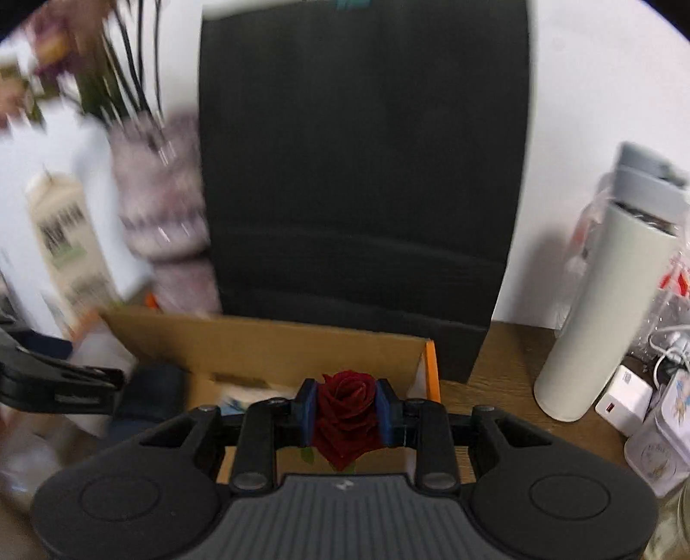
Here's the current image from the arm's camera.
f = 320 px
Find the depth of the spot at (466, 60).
5.6 inches
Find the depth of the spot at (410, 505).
1.9 inches
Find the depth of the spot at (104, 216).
17.3 inches
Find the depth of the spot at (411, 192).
8.2 inches
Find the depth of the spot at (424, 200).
8.2 inches
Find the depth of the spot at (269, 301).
11.6 inches
